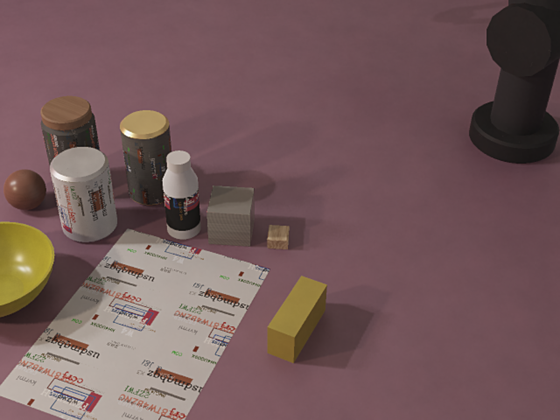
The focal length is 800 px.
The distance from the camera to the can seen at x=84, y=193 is 1019 millimetres.
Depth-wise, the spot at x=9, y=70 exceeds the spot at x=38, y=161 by 203 millimetres.
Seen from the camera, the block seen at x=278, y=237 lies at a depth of 1064 millimetres.
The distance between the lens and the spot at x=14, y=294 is 996 millimetres.
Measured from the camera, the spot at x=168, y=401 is 881 millimetres away.
